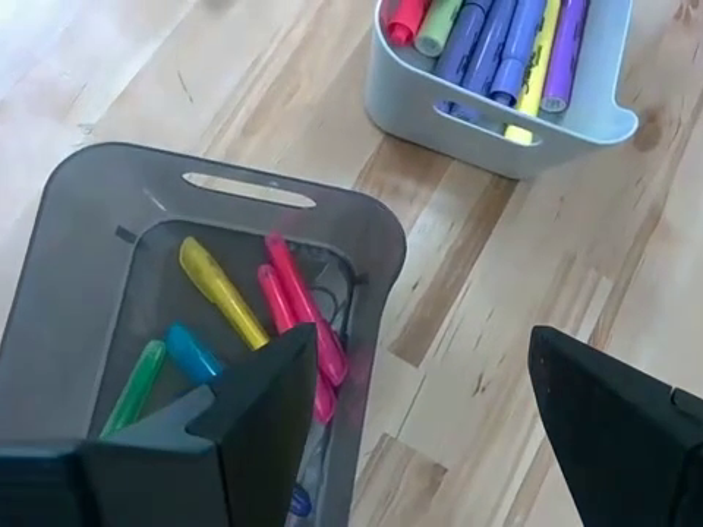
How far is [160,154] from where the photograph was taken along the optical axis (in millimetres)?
196

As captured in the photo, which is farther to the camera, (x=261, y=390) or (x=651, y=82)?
(x=651, y=82)

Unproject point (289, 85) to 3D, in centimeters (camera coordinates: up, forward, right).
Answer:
(10.7, 29.1, -3.7)

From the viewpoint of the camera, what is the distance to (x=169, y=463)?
0.152 ft

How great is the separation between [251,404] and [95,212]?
18.2 cm

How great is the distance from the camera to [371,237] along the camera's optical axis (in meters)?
0.232

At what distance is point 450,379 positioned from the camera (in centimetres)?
27.8

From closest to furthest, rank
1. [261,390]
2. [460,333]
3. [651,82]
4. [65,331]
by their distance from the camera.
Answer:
[261,390], [65,331], [460,333], [651,82]

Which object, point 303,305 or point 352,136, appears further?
point 352,136

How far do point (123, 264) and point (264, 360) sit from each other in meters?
0.204

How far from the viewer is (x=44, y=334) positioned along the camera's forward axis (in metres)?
0.197

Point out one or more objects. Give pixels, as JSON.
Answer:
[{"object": "dark see-through bin", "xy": [94, 278]}]

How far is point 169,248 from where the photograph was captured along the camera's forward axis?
0.267 meters

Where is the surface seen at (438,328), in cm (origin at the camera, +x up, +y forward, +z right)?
(-3.9, 28.1, 5.3)

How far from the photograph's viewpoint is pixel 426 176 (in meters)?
0.294

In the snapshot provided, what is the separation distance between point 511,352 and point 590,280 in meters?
0.074

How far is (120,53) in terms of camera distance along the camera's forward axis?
0.924 ft

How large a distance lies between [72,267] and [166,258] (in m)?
0.060
